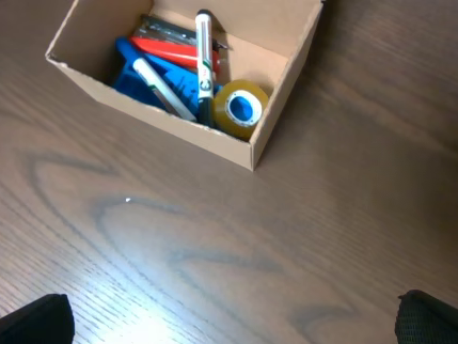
Could the fingertips reach the tape roll seen at (241, 99) by traveling at most 10 centimetres in a straight line? Yes or no?
No.
Are the robot's fingers to the left of the box seen at (268, 27)? Yes or no?
Yes.
To put the tape roll seen at (241, 99) at the box seen at (268, 27), which way in the frame must it move? Answer with up or down.
up
